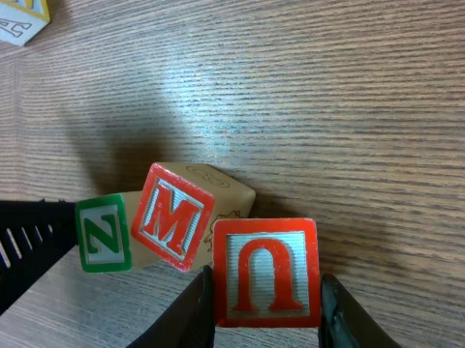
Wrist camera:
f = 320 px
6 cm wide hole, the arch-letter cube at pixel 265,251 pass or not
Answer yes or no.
yes
